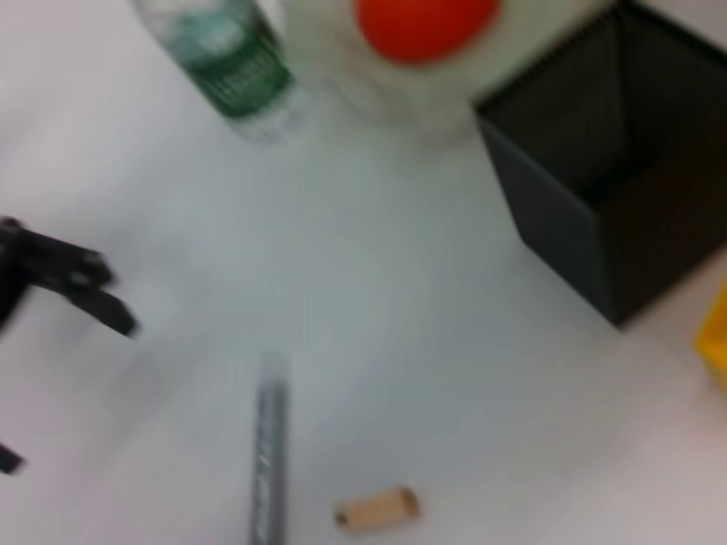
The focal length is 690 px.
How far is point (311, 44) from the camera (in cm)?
41.2
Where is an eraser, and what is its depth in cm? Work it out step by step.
Pixel: (377, 509)
Opposite edges: (336, 524), (418, 499)
Apparent size = √((418 - 336)² + (524 - 499)²) = 86 px
Actual size ≈ 3.9 cm
Distance = focal length · actual size / apparent size = 690 · 3.9 / 86 = 31.3 cm
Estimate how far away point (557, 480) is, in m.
0.286
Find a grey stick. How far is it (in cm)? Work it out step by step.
Pixel: (269, 460)
Opposite edges: (253, 449), (286, 451)
Apparent size = √((286 - 253)² + (451 - 449)²) = 33 px
Actual size ≈ 1.6 cm
Distance = focal length · actual size / apparent size = 690 · 1.6 / 33 = 33.5 cm
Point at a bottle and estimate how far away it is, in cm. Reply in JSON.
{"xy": [233, 63], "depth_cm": 38.8}
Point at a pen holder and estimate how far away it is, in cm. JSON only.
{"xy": [613, 217], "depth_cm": 23.1}
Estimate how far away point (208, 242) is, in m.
0.418
